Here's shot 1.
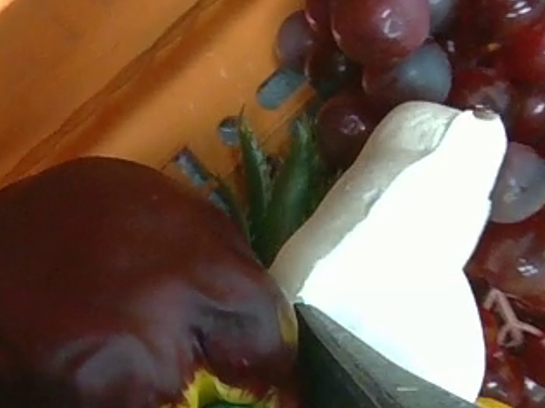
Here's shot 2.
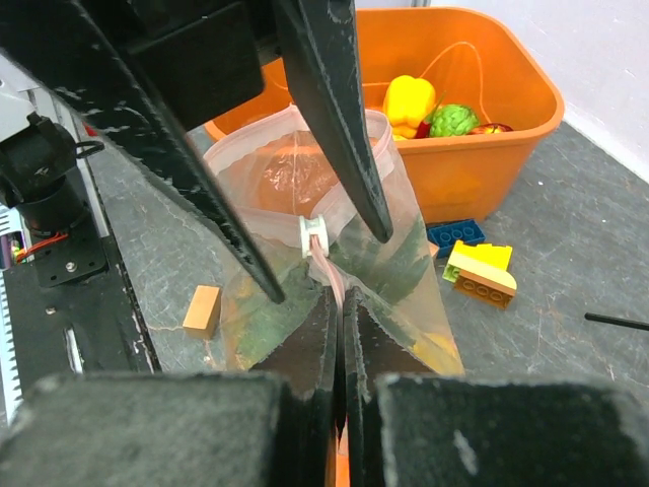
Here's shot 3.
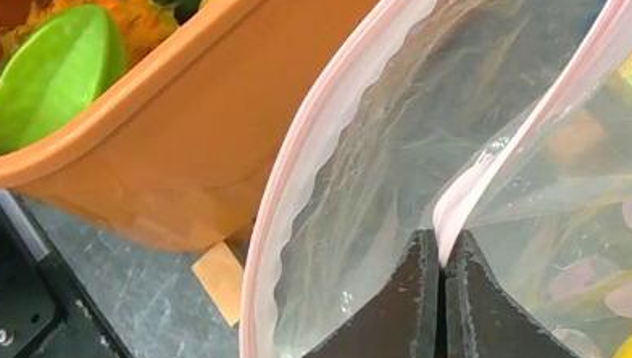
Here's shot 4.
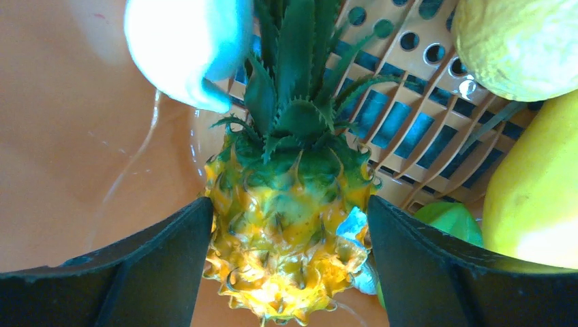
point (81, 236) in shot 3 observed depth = 511 mm.
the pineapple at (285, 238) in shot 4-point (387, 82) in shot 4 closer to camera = The pineapple at (285, 238) in shot 4.
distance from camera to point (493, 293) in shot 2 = 483 mm.
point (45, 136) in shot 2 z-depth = 448 mm.
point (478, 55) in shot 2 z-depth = 594 mm.
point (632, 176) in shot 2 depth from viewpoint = 630 mm.
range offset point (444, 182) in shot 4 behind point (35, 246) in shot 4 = 50 mm.
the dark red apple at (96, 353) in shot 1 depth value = 104 mm.
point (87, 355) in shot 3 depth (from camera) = 464 mm.
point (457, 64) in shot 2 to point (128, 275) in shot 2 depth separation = 108 mm.
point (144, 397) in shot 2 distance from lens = 34 mm.
